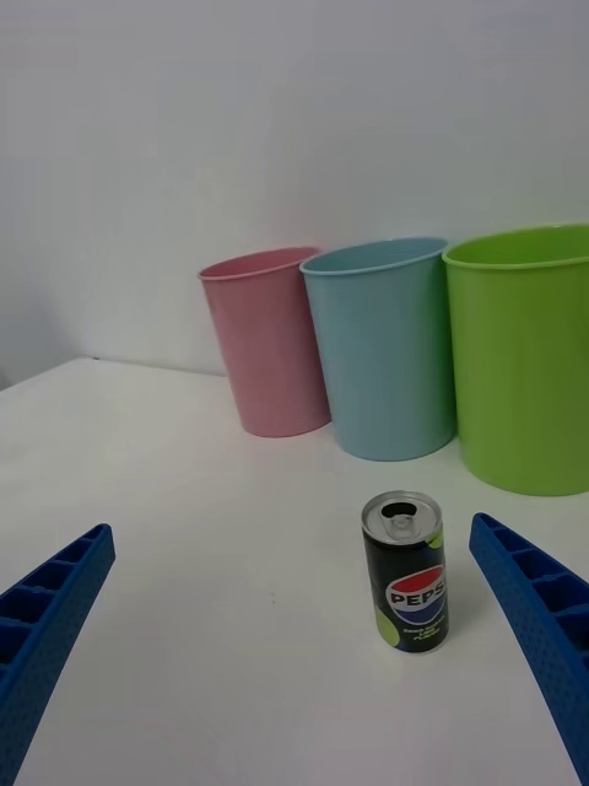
Check whether the width of the can is under 11 centimeters.
Answer:
yes
The can — real length? (in centimeters) Reply in plain English.
Answer:
Taking its longest dimension, the can measures about 11.2 centimeters.
